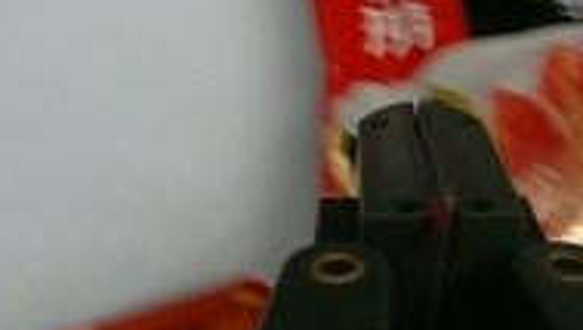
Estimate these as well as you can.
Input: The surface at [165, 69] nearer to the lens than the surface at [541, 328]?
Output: No
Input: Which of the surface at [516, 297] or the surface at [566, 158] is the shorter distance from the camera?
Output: surface at [516, 297]
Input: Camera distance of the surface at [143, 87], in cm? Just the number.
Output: 21.4
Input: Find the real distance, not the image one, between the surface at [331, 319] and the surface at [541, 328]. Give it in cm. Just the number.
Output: 2.1
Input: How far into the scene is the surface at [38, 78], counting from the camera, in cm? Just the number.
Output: 21.8
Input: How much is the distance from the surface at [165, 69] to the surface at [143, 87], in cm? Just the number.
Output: 0.9
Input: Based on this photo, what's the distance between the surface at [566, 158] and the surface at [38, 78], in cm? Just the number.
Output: 16.0
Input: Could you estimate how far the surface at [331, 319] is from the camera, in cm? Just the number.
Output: 6.5
